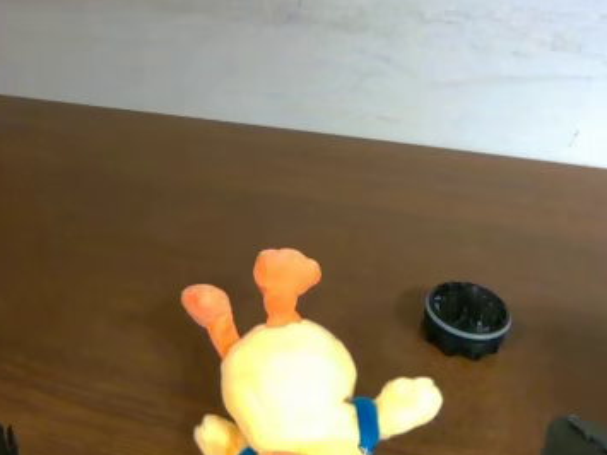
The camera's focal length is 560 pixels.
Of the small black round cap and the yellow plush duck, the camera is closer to the yellow plush duck.
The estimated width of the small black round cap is 5.1 cm.
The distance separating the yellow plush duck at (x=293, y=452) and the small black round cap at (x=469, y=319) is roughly 17.4 cm.
